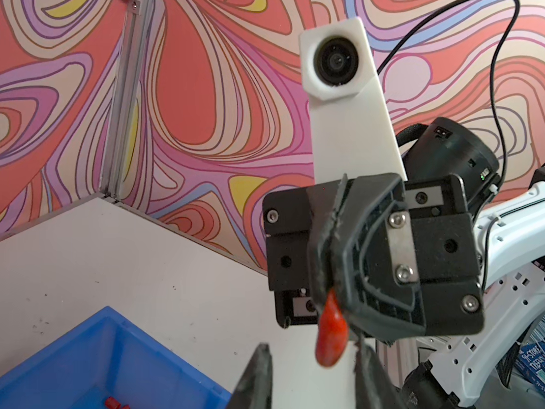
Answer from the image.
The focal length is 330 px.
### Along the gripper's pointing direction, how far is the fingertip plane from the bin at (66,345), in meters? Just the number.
0.181

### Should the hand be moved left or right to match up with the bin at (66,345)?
left

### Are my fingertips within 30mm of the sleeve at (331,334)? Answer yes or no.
yes

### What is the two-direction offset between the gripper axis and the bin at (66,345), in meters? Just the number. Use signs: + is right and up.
[-0.267, -0.230]

